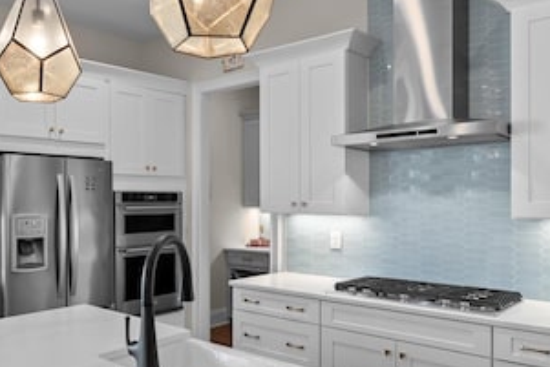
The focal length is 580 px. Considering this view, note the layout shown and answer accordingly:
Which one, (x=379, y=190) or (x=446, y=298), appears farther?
(x=379, y=190)

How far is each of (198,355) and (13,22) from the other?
1.29m

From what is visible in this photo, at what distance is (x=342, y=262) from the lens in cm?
393

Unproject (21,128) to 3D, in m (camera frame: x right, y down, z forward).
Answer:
(-1.64, -0.36, 3.52)

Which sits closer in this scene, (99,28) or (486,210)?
(486,210)

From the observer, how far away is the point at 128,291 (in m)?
4.17

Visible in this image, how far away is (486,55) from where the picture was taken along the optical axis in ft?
11.1

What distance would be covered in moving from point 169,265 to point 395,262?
1808 millimetres

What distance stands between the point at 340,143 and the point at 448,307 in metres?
1.06

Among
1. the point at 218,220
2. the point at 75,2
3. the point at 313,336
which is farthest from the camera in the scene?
the point at 218,220

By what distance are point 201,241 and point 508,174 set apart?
7.90 feet

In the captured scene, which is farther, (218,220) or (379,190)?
(218,220)

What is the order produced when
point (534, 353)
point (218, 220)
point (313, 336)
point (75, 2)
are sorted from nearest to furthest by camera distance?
1. point (534, 353)
2. point (313, 336)
3. point (75, 2)
4. point (218, 220)

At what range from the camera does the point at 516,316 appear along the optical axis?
9.19ft

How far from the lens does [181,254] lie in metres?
1.63

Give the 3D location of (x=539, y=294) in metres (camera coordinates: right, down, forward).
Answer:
(1.33, 0.58, 3.20)

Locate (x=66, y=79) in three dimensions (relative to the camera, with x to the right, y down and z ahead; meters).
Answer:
(-0.73, -0.36, 1.92)

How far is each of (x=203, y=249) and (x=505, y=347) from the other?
2.61m

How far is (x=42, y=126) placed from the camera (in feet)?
12.0

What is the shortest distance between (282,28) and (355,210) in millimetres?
1507

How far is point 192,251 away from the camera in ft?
15.6

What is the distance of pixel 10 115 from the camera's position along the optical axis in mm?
3468

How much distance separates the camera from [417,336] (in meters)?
2.97
